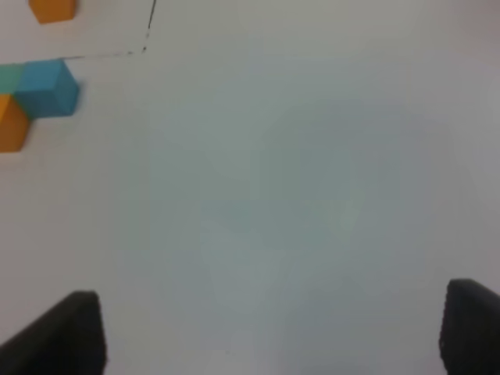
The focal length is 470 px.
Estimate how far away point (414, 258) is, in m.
0.35
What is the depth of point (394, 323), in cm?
32.5
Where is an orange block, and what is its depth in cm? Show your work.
Pixel: (14, 123)
Endpoints: (14, 98), (14, 151)
Size in the image = 151 - 98 = 53 px
True size ≈ 4.8 cm
Depth = focal length * true size / size in the image = 470 * 4.8 / 53 = 42.6 cm
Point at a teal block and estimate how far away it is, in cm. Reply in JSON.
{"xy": [11, 73], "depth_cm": 44.4}
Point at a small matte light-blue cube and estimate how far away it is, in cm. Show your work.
Pixel: (48, 90)
Endpoints: (15, 91), (77, 86)
Size in the image = sqrt((77 - 15)^2 + (91 - 86)^2) = 62 px
True size ≈ 5.6 cm
Depth = focal length * true size / size in the image = 470 * 5.6 / 62 = 42.5 cm
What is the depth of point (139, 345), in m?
0.33
